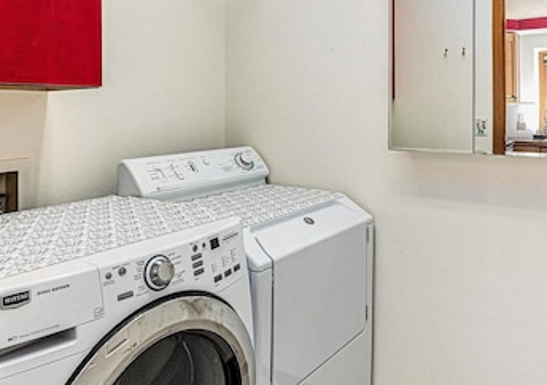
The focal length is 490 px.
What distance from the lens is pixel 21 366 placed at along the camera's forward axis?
1.00 metres

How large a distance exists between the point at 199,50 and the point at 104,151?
71 centimetres

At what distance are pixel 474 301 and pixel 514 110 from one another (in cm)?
74

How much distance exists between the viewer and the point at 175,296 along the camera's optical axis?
49.1 inches

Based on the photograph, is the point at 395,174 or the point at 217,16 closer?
the point at 395,174

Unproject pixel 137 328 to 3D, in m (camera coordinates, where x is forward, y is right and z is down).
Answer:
(1.17, -0.30, 0.30)

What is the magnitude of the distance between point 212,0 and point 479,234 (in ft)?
5.50

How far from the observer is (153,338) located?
1.21 m

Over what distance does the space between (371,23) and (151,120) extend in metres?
1.06

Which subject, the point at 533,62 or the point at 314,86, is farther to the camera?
the point at 314,86

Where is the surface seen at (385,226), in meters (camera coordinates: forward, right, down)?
(2.04, 0.47, 0.14)

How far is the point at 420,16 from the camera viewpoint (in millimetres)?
1726

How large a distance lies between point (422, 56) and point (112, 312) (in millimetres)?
1337

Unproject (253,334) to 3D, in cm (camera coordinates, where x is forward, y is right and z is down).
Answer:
(150, -5, 41)

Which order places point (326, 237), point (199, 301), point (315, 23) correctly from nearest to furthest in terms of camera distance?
point (199, 301) → point (326, 237) → point (315, 23)

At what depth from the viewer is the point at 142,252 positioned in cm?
120

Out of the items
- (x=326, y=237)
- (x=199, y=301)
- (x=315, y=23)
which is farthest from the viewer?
(x=315, y=23)

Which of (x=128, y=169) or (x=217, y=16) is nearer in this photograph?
(x=128, y=169)

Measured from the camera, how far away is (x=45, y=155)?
1.88 m

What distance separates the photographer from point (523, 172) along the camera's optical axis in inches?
65.8

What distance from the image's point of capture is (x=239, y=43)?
245 cm

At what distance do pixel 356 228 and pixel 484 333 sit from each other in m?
0.61

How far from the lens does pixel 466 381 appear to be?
6.29 feet
